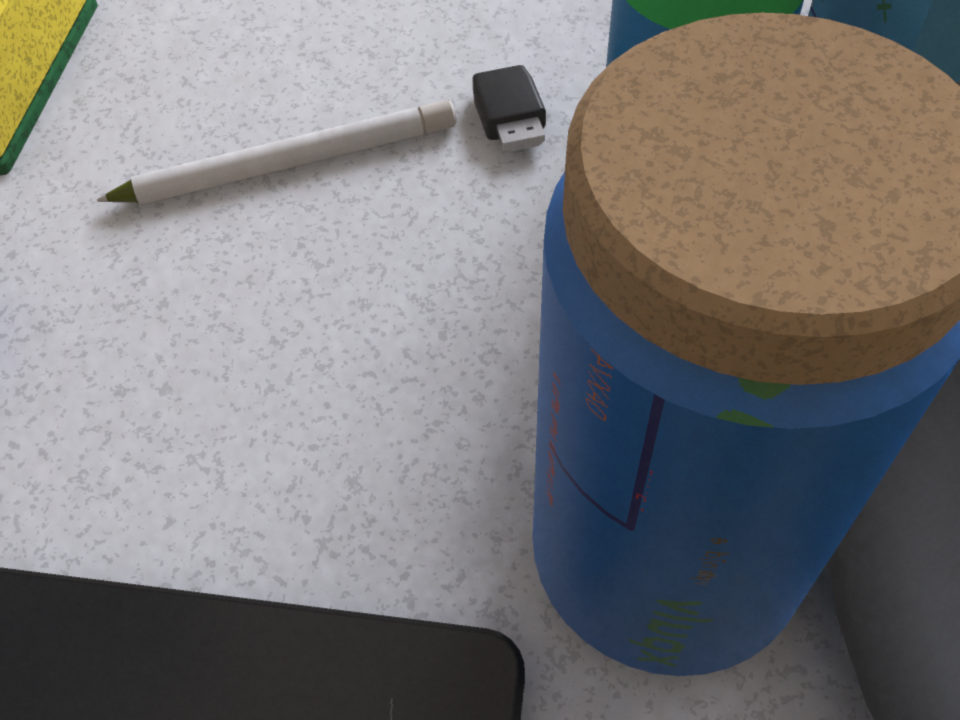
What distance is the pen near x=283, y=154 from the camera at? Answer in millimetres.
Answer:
327 mm
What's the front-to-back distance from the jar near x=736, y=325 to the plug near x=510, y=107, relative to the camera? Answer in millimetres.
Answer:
205 mm
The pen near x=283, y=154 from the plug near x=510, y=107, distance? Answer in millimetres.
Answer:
74 mm
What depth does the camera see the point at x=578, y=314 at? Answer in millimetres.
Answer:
150 mm
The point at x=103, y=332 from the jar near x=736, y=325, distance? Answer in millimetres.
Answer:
223 mm
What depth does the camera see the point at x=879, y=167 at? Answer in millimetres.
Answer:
139 mm
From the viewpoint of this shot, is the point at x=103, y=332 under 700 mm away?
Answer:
yep
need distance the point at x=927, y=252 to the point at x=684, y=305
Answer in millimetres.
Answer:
32 mm
